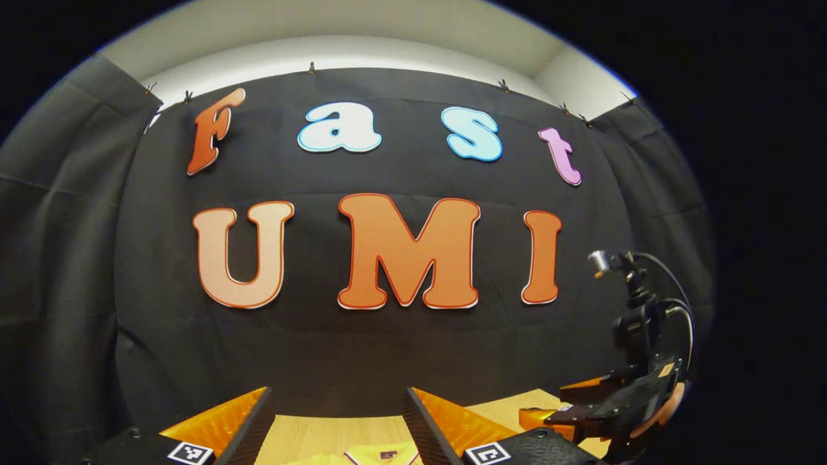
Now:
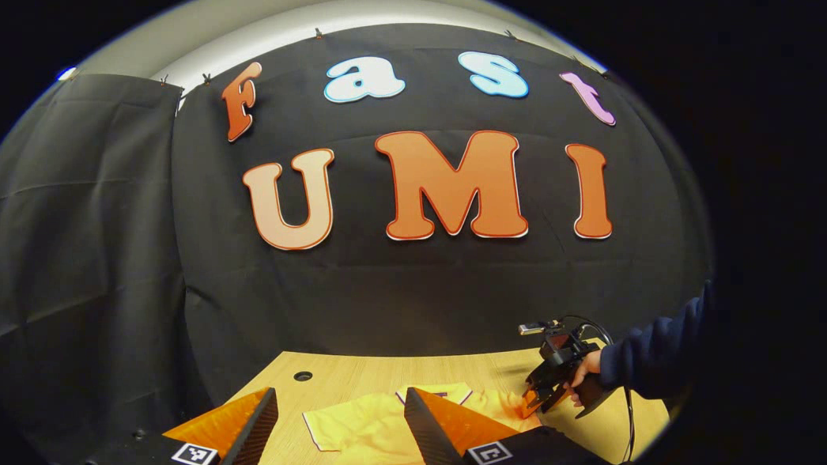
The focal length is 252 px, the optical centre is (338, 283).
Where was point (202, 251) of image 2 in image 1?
[139, 293]
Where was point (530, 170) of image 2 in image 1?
[487, 240]
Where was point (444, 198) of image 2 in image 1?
[400, 269]
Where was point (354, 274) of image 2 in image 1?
[298, 337]
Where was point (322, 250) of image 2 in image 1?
[267, 311]
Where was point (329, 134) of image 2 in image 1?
[293, 186]
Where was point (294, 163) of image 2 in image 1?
[251, 213]
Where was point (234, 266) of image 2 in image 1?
[171, 314]
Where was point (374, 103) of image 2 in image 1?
[346, 157]
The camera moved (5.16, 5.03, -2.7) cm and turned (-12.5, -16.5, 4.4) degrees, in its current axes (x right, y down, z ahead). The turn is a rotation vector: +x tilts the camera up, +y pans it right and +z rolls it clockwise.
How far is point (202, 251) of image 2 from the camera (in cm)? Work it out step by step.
Same point in image 1: (139, 293)
Lens distortion: too large to triangulate
Depth ≈ 80.1 cm
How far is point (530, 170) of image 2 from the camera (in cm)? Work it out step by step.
Same point in image 1: (487, 240)
Lens distortion: too large to triangulate
Depth ≈ 44.6 cm
